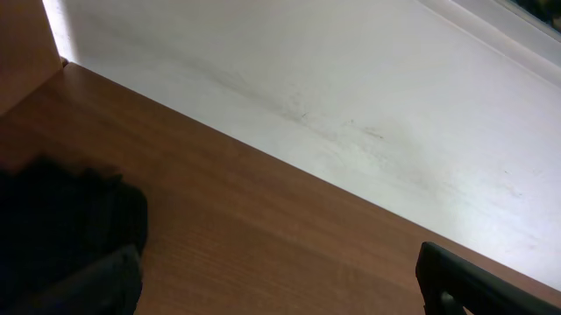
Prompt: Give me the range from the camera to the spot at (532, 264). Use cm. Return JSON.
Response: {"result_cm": 64.5}

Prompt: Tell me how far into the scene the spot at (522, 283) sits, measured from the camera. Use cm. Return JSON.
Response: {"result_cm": 66.6}

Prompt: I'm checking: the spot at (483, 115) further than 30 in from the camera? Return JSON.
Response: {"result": false}

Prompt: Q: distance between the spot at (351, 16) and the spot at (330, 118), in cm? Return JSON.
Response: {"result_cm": 16.5}

